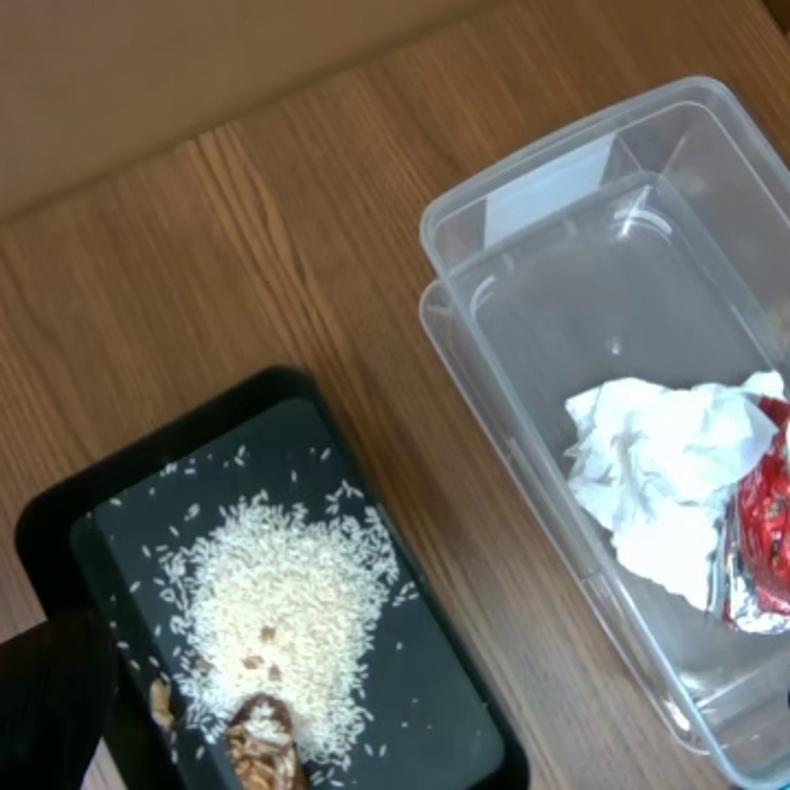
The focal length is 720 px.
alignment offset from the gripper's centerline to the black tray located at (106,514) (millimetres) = left 210, then down 177
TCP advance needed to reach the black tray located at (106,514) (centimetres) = 28
